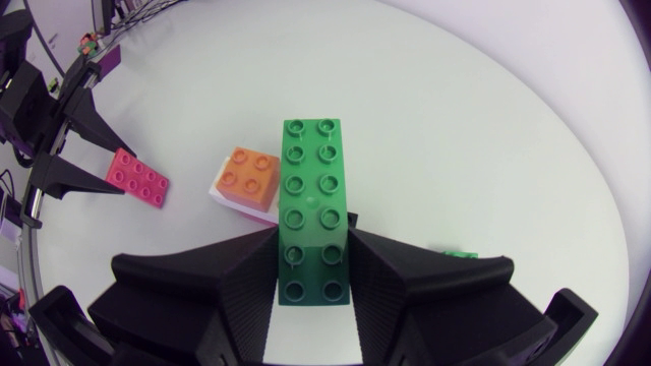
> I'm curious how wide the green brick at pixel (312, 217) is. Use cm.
Around 3.1 centimetres
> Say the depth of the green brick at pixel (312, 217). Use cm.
Around 10.5 centimetres
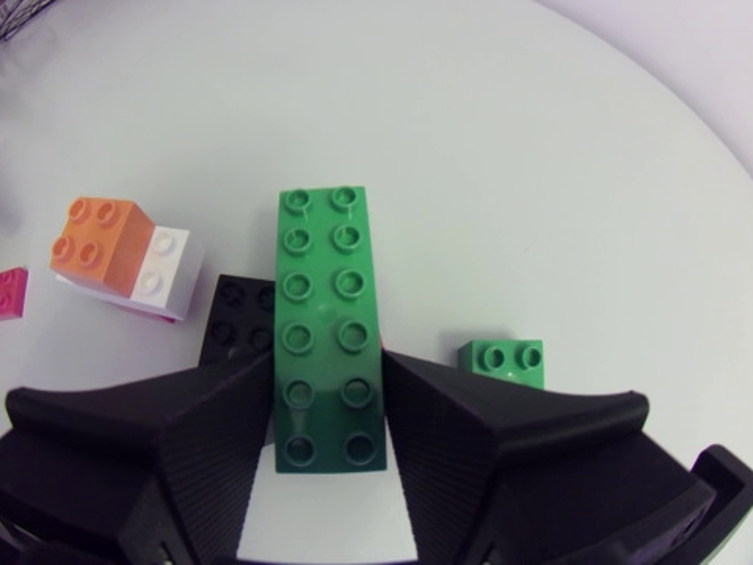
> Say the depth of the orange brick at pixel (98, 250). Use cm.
Around 10.0 centimetres
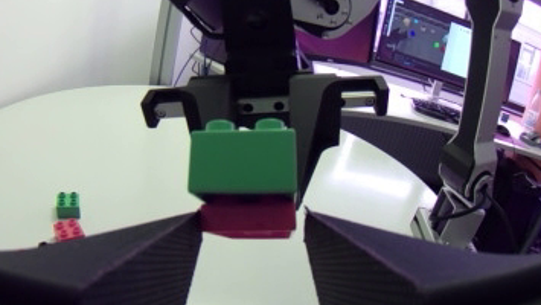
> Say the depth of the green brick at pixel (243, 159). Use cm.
Around 10.0 centimetres
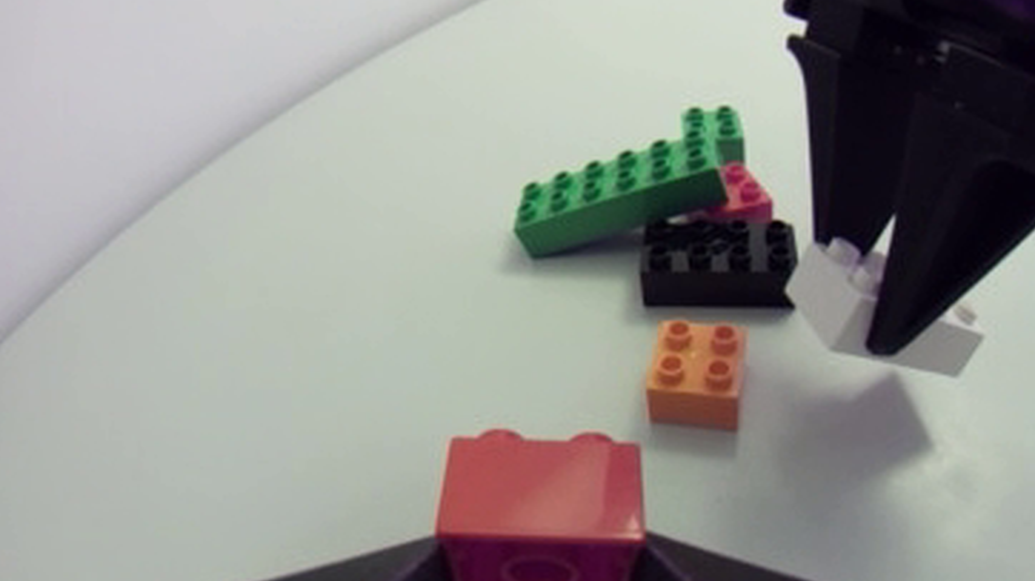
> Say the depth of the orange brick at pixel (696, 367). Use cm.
Around 21.3 centimetres
